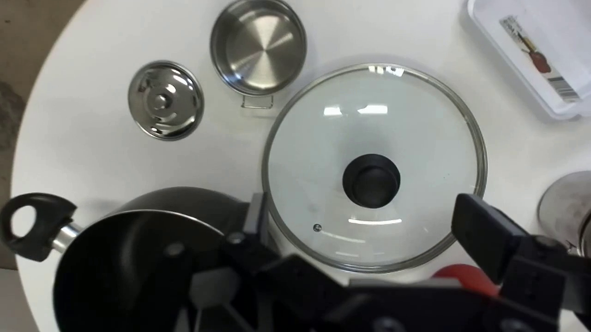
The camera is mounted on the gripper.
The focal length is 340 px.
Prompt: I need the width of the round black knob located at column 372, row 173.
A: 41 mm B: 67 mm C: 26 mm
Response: B

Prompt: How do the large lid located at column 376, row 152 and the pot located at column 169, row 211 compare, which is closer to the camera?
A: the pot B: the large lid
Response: A

